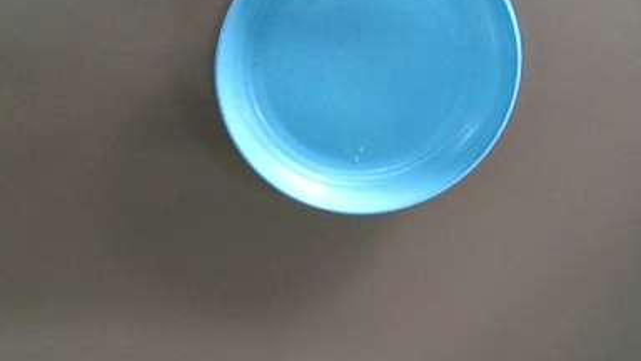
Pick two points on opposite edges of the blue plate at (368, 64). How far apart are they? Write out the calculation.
True span ≈ 19.7 cm
Opposite edges: (216, 65), (519, 65)
Apparent span = 519 - 216 = 303 px
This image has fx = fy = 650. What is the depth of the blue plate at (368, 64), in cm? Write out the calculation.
Depth = focal length × true span / apparent span = 650 × 19.7 / 303 = 42.3 cm
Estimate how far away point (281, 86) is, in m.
0.44
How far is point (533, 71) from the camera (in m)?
0.45
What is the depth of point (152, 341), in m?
0.52
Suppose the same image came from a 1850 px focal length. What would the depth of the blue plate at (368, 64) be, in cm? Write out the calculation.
Depth = focal length × true span / apparent span = 1850 × 19.7 / 303 = 120.3 cm
